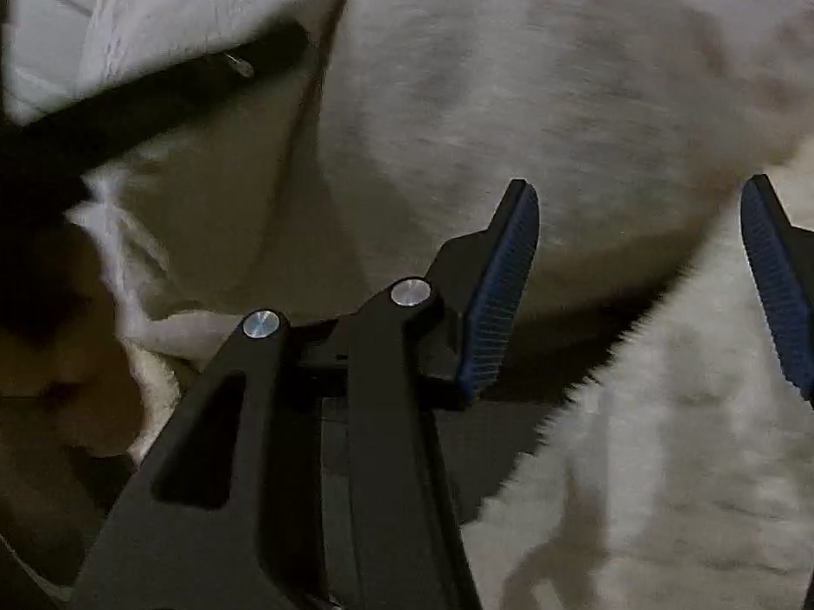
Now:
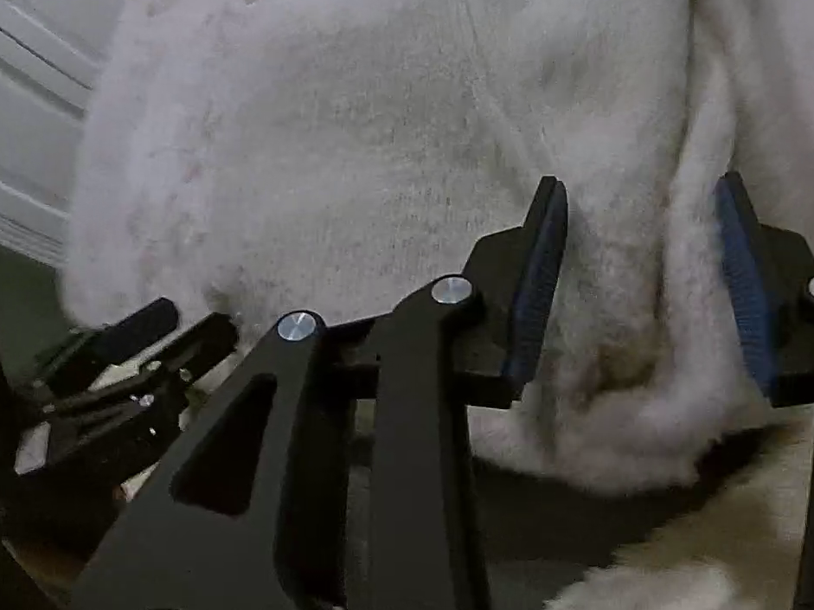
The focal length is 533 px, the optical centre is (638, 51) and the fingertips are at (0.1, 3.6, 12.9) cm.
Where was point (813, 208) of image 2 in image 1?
[676, 12]
